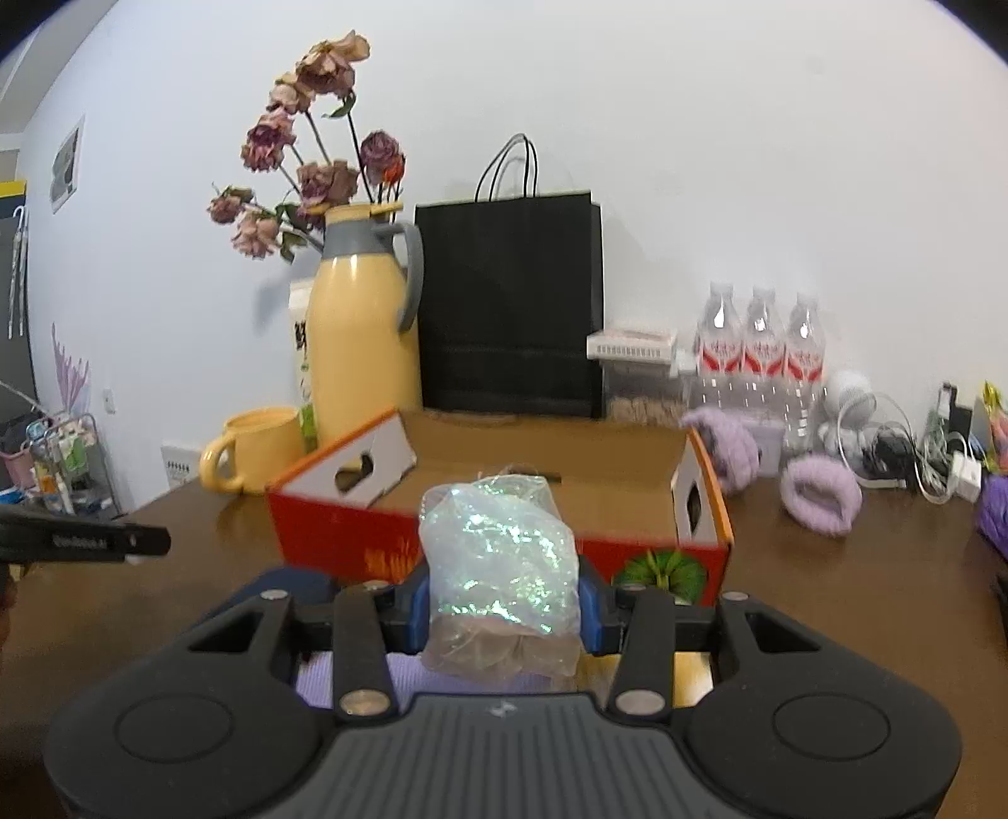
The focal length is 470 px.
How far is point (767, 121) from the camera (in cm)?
45.8
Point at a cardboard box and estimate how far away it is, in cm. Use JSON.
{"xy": [638, 496], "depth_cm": 46.2}
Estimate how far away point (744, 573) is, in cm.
32.9
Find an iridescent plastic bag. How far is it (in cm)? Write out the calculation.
Position in the image: (498, 547)
Edge pixels: (430, 579), (578, 577)
Size in pixels = √((578 - 430)² + (579 - 577)²) = 148 px
Real size ≈ 3.9 cm
Distance from the camera = focal length × real size / size in pixels = 470 × 3.9 / 148 = 12.4 cm
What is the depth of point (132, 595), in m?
0.29
